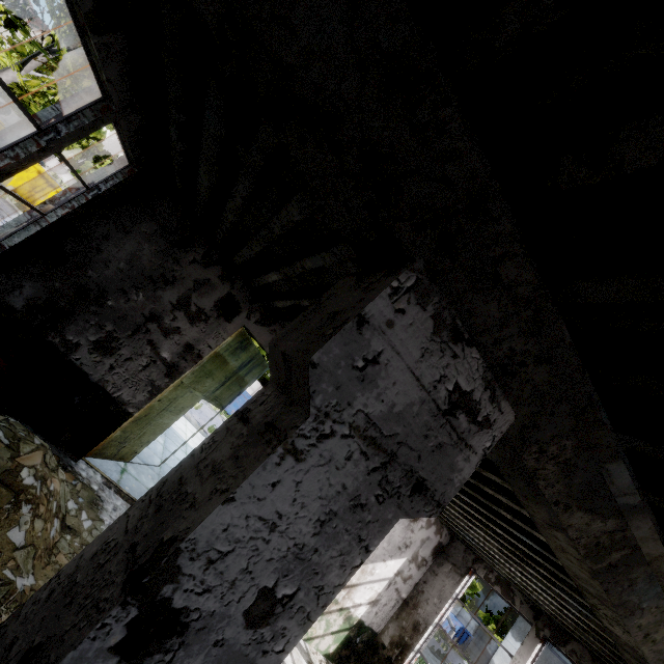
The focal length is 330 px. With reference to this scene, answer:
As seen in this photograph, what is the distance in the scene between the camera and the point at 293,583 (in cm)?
105

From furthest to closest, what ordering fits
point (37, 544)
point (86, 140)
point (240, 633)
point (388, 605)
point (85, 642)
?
point (86, 140) > point (388, 605) > point (37, 544) > point (240, 633) > point (85, 642)

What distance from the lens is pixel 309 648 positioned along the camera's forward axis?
8.07 meters

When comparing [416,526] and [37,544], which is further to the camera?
[416,526]

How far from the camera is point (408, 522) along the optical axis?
9.20 meters

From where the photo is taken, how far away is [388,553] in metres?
9.00

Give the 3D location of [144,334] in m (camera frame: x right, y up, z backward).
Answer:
(-3.56, -0.05, -6.31)

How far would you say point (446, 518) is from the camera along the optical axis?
8.77m

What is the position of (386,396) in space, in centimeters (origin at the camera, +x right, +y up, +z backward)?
(19, -22, -114)

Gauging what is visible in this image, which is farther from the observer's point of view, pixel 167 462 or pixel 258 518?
pixel 167 462

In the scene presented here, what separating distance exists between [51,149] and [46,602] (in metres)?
4.63

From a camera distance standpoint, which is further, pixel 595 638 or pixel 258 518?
pixel 595 638

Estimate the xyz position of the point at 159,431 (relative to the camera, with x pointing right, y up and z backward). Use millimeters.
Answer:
(-3973, -2279, -7637)

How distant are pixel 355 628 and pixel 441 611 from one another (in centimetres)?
229

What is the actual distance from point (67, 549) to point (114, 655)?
201 inches

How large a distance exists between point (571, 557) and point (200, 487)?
2347 mm

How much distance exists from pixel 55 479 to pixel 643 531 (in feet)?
20.4

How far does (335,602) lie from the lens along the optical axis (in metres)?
8.42

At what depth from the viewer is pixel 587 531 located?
1.87 meters

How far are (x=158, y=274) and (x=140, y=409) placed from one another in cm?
261

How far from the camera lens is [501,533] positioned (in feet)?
17.6

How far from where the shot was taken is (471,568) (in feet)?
29.4

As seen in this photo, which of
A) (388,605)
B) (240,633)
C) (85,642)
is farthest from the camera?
(388,605)
